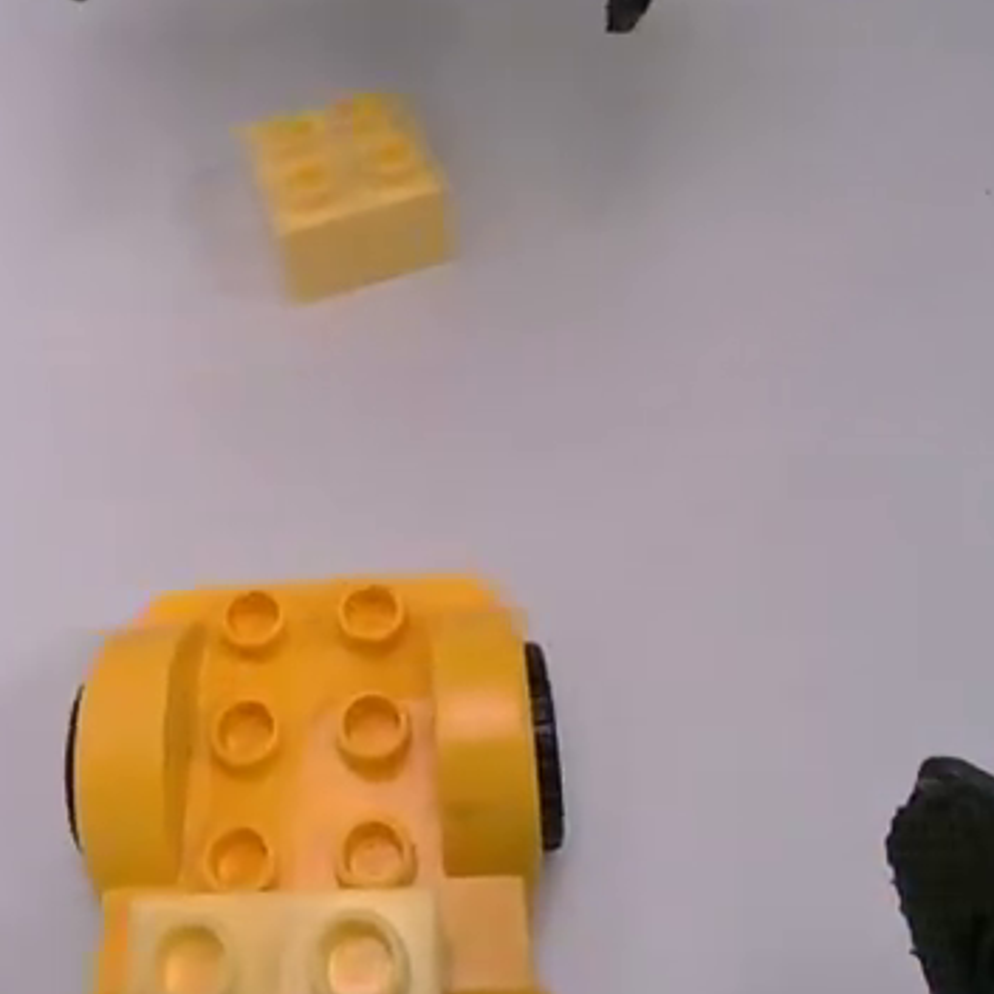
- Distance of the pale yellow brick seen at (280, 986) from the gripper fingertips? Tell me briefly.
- The distance from the fingertips to the pale yellow brick seen at (280, 986) is 0.026 meters.
